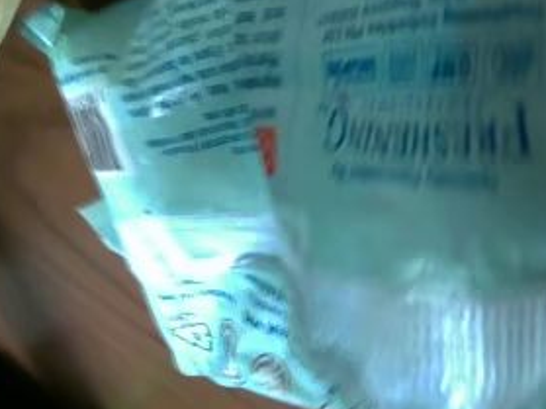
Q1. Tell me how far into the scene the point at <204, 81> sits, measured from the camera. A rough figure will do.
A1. 8 cm

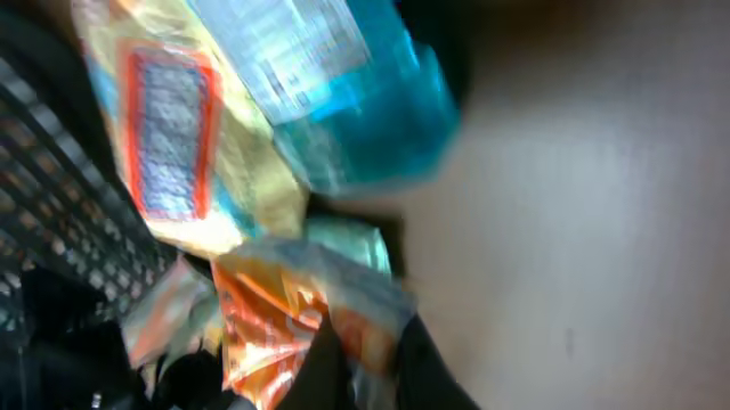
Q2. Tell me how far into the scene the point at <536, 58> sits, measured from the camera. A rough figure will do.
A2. 11 cm

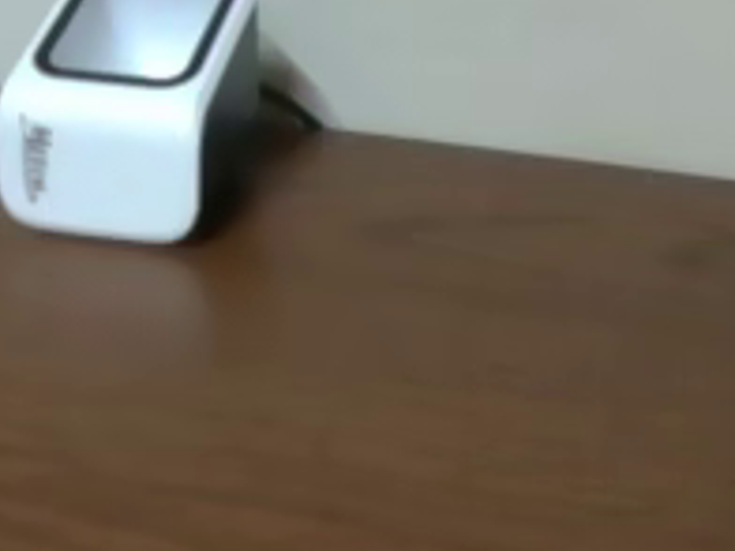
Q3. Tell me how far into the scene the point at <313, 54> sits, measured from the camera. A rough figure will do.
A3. 62 cm

